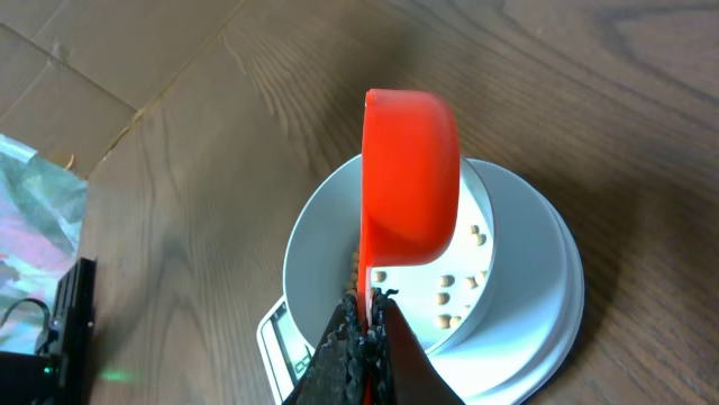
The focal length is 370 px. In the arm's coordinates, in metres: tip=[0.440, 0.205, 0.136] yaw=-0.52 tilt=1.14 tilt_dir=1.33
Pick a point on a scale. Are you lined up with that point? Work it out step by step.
Scale: at (495, 367)
Spot straight below the gripper: (473, 394)
Gap right in the picture: about 0.013 m
Gap up in the picture: about 0.010 m
Picture right, in the arm's axes = (cos(yaw), sin(yaw)) = (cos(-0.52), sin(-0.52)) = (0.868, -0.497)
Picture up, in the arm's axes = (-sin(yaw), cos(yaw)) = (0.497, 0.868)
Move = gap right * picture right + gap up * picture up = 0.013 * (0.868, -0.497) + 0.010 * (0.497, 0.868) = (0.016, 0.002) m
Goal = tip + move = (0.440, 0.205) + (0.016, 0.002) = (0.456, 0.207) m
Length of the move = sqrt(0.016^2 + 0.002^2) = 0.016 m
Lined up (within 0.02 m)? 0.016 < 0.02, so yes
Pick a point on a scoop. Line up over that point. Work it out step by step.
Scoop: at (410, 144)
Spot straight below the gripper: (473, 394)
Gap right in the picture: about 0.023 m (measured parallel to the ground, though from here the point appears left of the landing spot)
Gap up in the picture: about 0.050 m
Picture right, in the arm's axes = (cos(yaw), sin(yaw)) = (cos(-0.52), sin(-0.52)) = (0.868, -0.497)
Picture up, in the arm's axes = (-sin(yaw), cos(yaw)) = (0.497, 0.868)
Move = gap right * picture right + gap up * picture up = 0.023 * (0.868, -0.497) + 0.050 * (0.497, 0.868) = (0.045, 0.032) m
Goal = tip + move = (0.440, 0.205) + (0.045, 0.032) = (0.485, 0.237) m
Length of the move = sqrt(0.045^2 + 0.032^2) = 0.055 m
Lined up before the move (within 0.02 m)? 0.055 >= 0.02, so no
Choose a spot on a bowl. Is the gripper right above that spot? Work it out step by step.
Bowl: at (326, 232)
Spot straight below the gripper: (473, 394)
Gap right in the picture: about -0.067 m
Gap up in the picture: about 0.091 m
Picture right, in the arm's axes = (cos(yaw), sin(yaw)) = (cos(-0.52), sin(-0.52)) = (0.868, -0.497)
Picture up, in the arm's axes = (-sin(yaw), cos(yaw)) = (0.497, 0.868)
Move = gap right * picture right + gap up * picture up = -0.067 * (0.868, -0.497) + 0.091 * (0.497, 0.868) = (-0.013, 0.112) m
Goal = tip + move = (0.440, 0.205) + (-0.013, 0.112) = (0.427, 0.317) m
Length of the move = sqrt((-0.013)^2 + 0.112^2) = 0.113 m
Lined up (within 0.02 m)? 0.113 >= 0.02, so no
